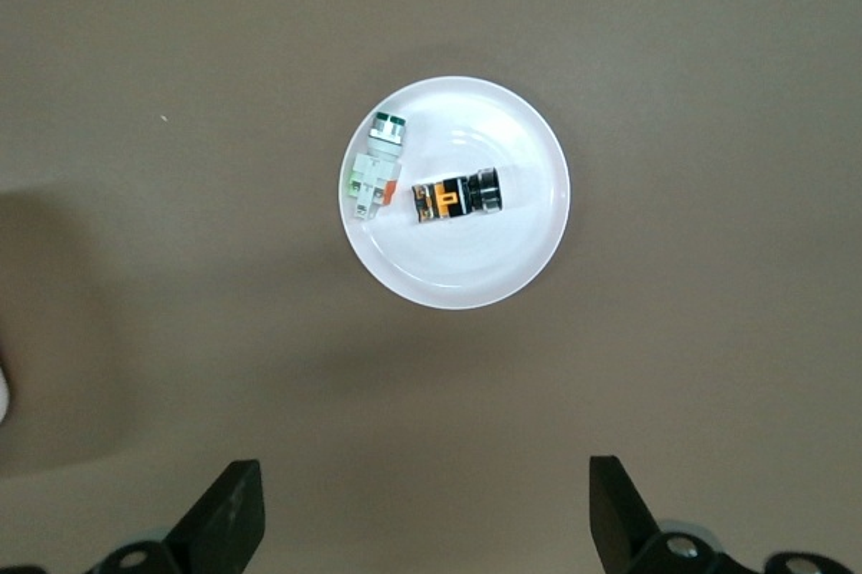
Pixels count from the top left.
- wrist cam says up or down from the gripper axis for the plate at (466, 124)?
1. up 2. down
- 1
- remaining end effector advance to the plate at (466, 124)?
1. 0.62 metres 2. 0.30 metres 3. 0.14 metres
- 2
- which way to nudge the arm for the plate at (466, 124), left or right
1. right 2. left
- 1
